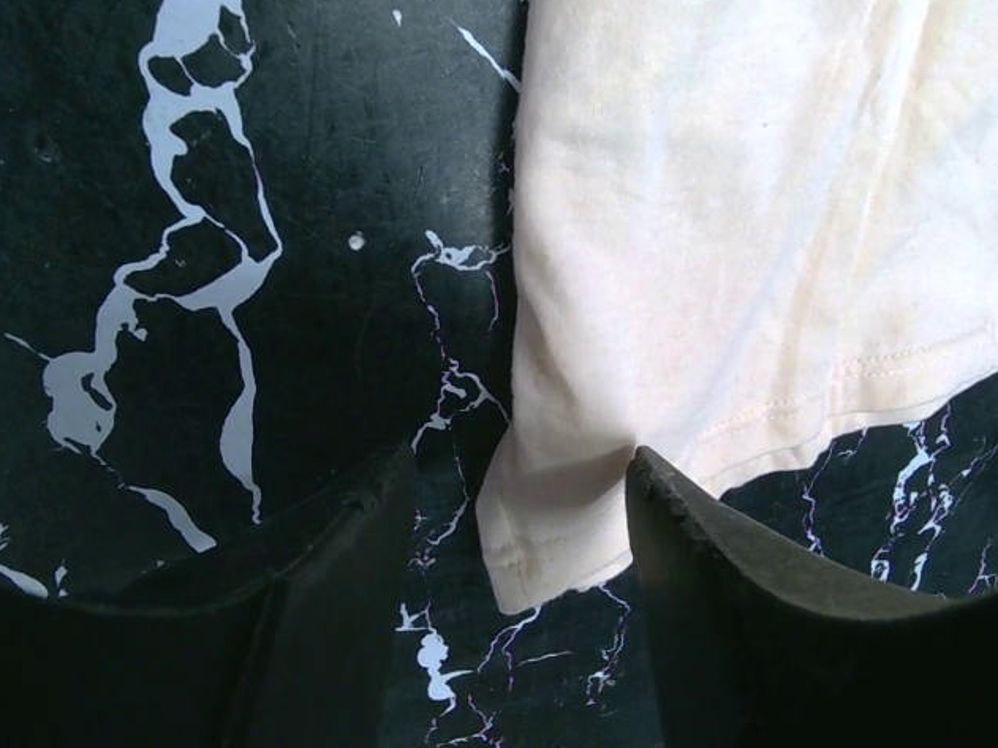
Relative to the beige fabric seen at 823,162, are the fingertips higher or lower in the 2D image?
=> Lower
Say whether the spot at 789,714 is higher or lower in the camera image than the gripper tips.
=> Lower
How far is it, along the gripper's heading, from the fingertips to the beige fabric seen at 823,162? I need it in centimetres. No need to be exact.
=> 5
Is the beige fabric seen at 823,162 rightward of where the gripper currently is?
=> Yes
